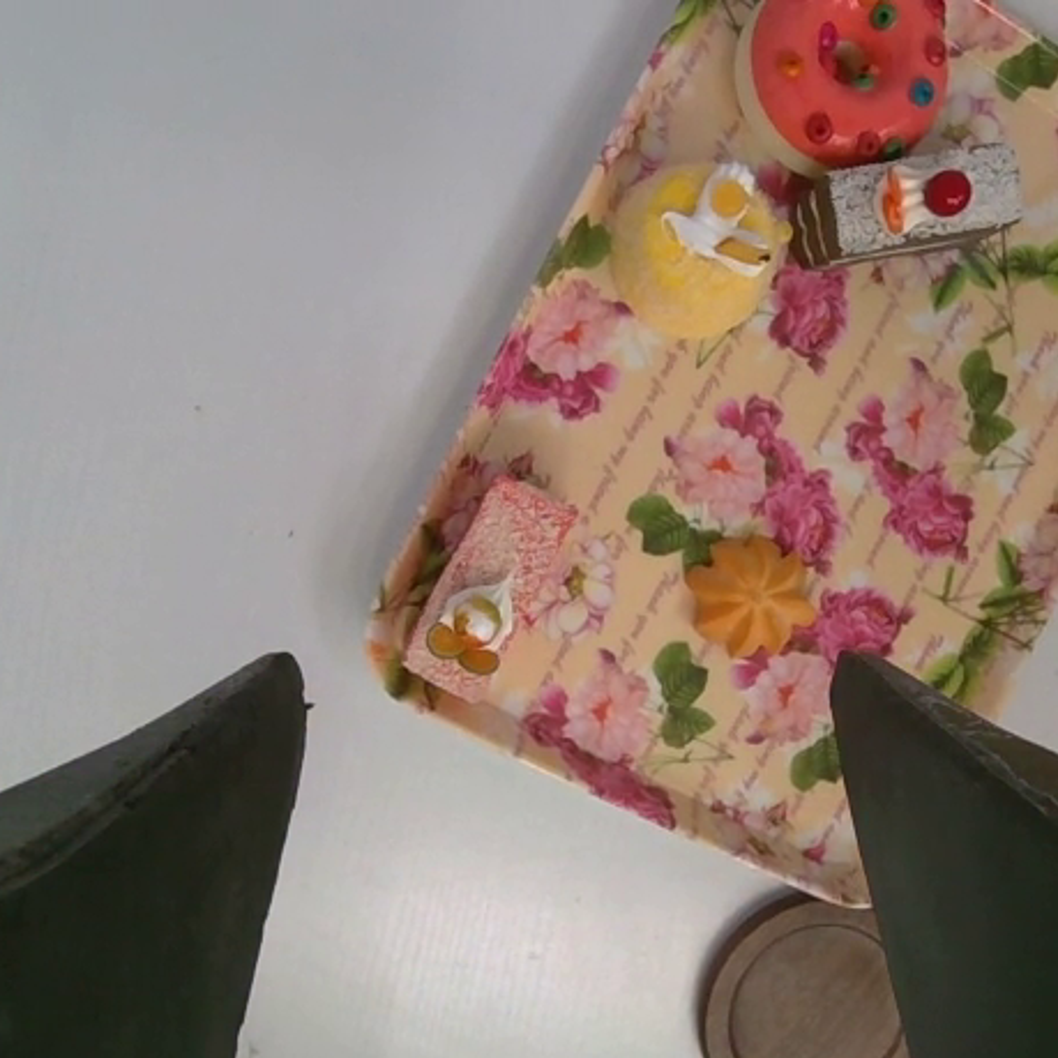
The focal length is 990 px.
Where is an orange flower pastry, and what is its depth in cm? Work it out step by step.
Location: (754, 609)
Endpoints: (737, 540), (762, 650)
Apparent size = √((762 - 737)² + (650 - 540)²) = 113 px
Actual size ≈ 3.9 cm
Depth = focal length · actual size / apparent size = 990 · 3.9 / 113 = 34.2 cm
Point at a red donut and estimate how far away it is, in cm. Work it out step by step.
Location: (842, 58)
Endpoints: (738, 87), (943, 87)
Apparent size = 943 - 738 = 205 px
Actual size ≈ 6.3 cm
Depth = focal length · actual size / apparent size = 990 · 6.3 / 205 = 30.4 cm
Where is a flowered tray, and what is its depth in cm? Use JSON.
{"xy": [902, 425], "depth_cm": 34.6}
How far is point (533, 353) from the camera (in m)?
0.324
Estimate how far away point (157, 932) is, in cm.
9.5
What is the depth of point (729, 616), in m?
0.337
